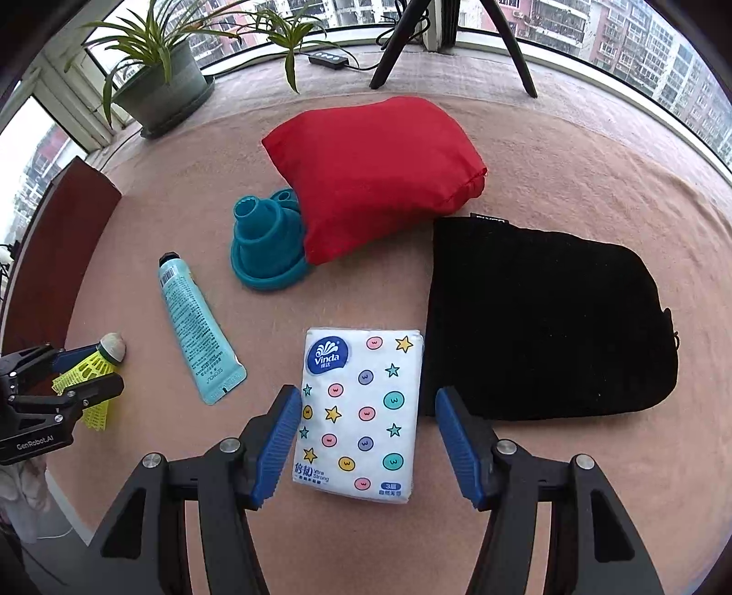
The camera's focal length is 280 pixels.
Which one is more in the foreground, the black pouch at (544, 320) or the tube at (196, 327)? The black pouch.
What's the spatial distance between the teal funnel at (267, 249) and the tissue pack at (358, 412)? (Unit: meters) roughly 0.101 m
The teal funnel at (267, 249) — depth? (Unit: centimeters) Roughly 14.9 cm from the viewpoint.
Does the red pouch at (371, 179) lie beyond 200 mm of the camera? no
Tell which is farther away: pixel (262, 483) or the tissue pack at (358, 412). the tissue pack at (358, 412)
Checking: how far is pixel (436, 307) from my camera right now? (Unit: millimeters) Looks like 136 mm.
